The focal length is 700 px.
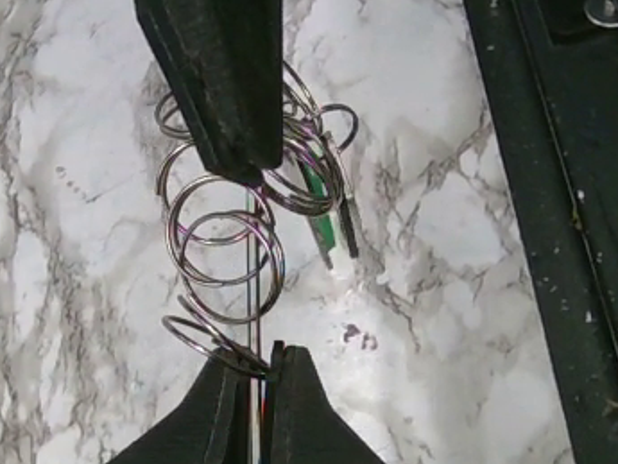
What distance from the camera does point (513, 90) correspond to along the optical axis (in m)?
0.41

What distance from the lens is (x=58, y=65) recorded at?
0.51 metres

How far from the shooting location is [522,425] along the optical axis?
1.042 feet

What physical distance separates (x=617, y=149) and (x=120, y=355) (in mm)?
289

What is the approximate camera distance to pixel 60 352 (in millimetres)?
401

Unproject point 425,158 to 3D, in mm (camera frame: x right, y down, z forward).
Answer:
(65, -40, 396)

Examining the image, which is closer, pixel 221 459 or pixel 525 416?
pixel 221 459

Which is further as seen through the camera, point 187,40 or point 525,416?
point 525,416

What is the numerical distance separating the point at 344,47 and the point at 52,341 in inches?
9.94

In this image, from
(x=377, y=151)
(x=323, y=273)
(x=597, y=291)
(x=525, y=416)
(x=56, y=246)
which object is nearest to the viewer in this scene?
(x=525, y=416)

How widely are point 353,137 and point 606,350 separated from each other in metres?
0.18

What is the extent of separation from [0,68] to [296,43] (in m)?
0.23

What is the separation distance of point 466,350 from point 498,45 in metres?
0.19

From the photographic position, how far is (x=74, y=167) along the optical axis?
0.46 meters

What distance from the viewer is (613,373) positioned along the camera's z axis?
321mm

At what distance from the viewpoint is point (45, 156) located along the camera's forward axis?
1.559 ft

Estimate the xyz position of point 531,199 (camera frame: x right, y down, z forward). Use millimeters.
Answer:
(117, -17, 373)

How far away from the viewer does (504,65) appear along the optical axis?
0.42m

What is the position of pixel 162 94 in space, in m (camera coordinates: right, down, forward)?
(-0.098, -0.091, 0.473)

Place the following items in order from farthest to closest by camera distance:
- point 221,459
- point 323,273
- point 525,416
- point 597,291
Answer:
1. point 323,273
2. point 597,291
3. point 525,416
4. point 221,459

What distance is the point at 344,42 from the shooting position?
450 mm

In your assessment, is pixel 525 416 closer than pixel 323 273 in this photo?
Yes

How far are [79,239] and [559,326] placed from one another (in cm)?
28.4
